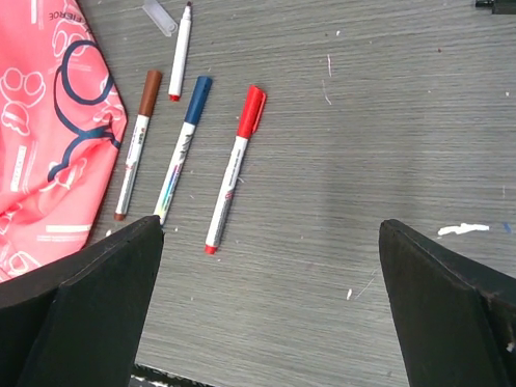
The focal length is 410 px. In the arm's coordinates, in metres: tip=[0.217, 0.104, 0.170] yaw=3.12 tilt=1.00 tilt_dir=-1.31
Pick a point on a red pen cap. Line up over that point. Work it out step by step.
Red pen cap: pixel (255, 100)
Going straight down, the gripper lands at: (359, 214)
Gap right in the picture ≈ -0.078 m
Gap up in the picture ≈ 0.089 m
Picture right, in the arm's axes = (cos(yaw), sin(yaw)) = (cos(3.12), sin(3.12)) = (-1.000, 0.022)
Picture up, in the arm's axes = (-sin(yaw), cos(yaw)) = (-0.022, -1.000)
Move = gap right × picture right + gap up × picture up = -0.078 × (-1.000, 0.022) + 0.089 × (-0.022, -1.000) = (0.076, -0.091) m
Target = tip + move = (0.217, 0.104) + (0.076, -0.091) = (0.293, 0.013) m
Distance to move = √(0.076² + (-0.091)²) = 0.119 m
Lined up already (within 0.02 m)? 0.119 ≥ 0.02, so no
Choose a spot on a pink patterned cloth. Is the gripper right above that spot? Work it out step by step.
Pink patterned cloth: pixel (36, 114)
Going straight down, the gripper lands at: (359, 214)
Gap right in the picture ≈ -0.295 m
Gap up in the picture ≈ 0.092 m
Picture right, in the arm's axes = (cos(yaw), sin(yaw)) = (cos(3.12), sin(3.12)) = (-1.000, 0.022)
Picture up, in the arm's axes = (-sin(yaw), cos(yaw)) = (-0.022, -1.000)
Move = gap right × picture right + gap up × picture up = -0.295 × (-1.000, 0.022) + 0.092 × (-0.022, -1.000) = (0.293, -0.098) m
Target = tip + move = (0.217, 0.104) + (0.293, -0.098) = (0.510, 0.006) m
Distance to move = √(0.293² + (-0.098)²) = 0.309 m
Lined up (within 0.02 m)? 0.309 ≥ 0.02, so no
